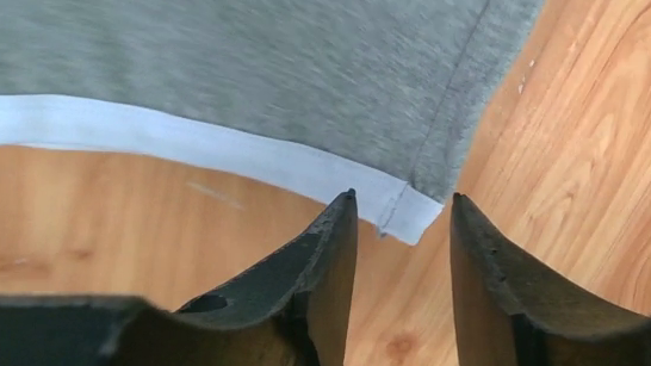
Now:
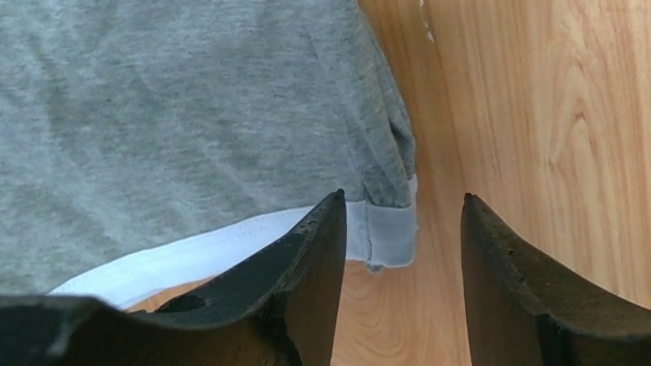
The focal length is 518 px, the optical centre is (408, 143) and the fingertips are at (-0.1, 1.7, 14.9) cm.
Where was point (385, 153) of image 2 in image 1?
[458, 159]
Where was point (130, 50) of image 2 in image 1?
out of view
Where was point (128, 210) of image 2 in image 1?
[192, 74]
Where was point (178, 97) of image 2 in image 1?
[306, 15]
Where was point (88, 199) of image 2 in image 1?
[151, 40]
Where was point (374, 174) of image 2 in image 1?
[430, 168]
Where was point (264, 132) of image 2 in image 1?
[362, 87]
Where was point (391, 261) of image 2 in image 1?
[400, 235]
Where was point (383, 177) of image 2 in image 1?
[437, 174]
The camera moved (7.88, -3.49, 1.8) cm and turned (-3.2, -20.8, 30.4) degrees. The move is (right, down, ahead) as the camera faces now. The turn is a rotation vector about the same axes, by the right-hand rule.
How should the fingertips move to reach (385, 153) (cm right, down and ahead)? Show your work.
In image 1: (458, 159)
Lens distortion: small
Without the rotation = (458, 159) rotated by (3.2, 20.8, -30.4) degrees = (648, 48)
Parallax in x = 648 - 385 = 263 px
Pixels from centre = 648 - 408 = 240 px
Depth = (focal length * move right - pixels from centre * move ahead) / parallax = (518 * 7.88 - 240 * 1.8) / 263 = (4081.84 - 432) / 263 = 3649.84 / 263 = 13.9 cm
Right of the camera = (x - centre x) * depth / focal length = (385 - 408) * 13.9 / 518 = -0.6 cm
Down from the camera = (y - centre y) * depth / focal length = (153 - 143) * 13.9 / 518 = 0.3 cm
From the fingertips = (right, down, depth) - fingertips = (-0.6, 0.3, 13.9) - (-0.1, 1.7, 14.9) = (-0.5, -1.4, -1.0) cm
Between the fingers? maybe
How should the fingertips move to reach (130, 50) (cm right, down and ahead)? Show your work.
In image 1: out of view, so can't triangulate
Depth ≈ 15.2 cm
Right of the camera ≈ -8.3 cm
Down from the camera ≈ -2.8 cm
From the fingertips = (right, down, depth) - fingertips = (-8.3, -2.8, 15.2) - (-0.1, 1.7, 14.9) = (-8.2, -4.5, 0.3) cm
Between the fingers? no
